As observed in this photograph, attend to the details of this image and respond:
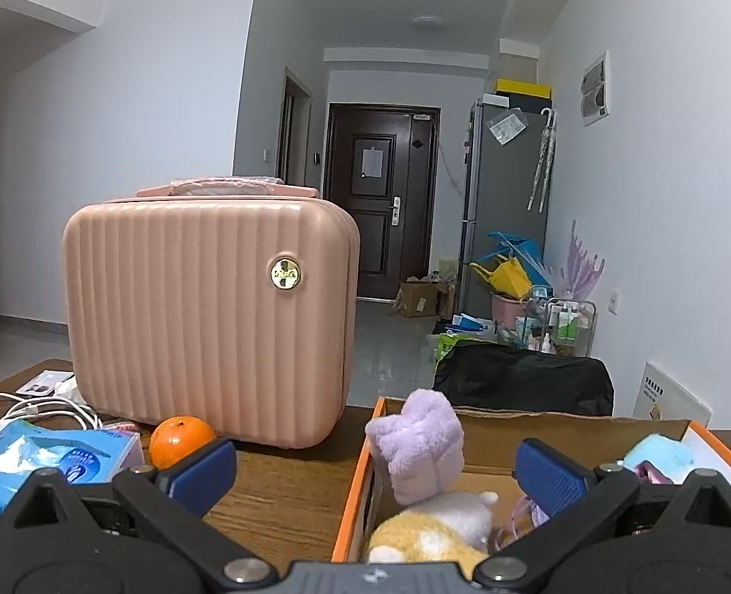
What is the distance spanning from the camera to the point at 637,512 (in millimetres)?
75

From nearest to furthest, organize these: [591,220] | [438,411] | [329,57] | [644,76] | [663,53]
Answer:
[438,411], [663,53], [644,76], [591,220], [329,57]

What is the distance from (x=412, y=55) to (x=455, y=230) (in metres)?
1.94

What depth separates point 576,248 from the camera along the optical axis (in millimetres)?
2171

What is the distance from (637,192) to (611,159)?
1.127 ft

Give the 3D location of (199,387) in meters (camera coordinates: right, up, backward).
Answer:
(-0.157, -0.083, -0.387)

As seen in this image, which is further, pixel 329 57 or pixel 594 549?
pixel 329 57

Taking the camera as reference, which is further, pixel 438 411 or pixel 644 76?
pixel 644 76

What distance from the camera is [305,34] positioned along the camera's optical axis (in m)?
3.38

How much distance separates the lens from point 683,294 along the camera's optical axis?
43.70 inches

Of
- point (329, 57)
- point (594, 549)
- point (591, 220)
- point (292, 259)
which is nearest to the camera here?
point (594, 549)

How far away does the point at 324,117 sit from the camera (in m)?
4.45

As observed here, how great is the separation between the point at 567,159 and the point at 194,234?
255.7 cm

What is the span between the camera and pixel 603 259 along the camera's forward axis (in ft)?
5.87

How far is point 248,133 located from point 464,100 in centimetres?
263.5

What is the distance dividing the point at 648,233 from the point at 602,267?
18.05 inches

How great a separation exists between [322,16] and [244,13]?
128.1 cm

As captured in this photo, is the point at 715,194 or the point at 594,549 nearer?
the point at 594,549

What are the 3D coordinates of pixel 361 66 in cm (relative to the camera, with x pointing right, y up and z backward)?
(-5.5, 249.0, -427.1)

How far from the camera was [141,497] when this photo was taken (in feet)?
0.25

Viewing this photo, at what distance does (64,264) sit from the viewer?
38.0 cm

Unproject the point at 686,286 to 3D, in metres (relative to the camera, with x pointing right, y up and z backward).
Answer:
(0.986, 0.055, -1.096)

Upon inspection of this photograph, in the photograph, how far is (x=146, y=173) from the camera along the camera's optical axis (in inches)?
101.13
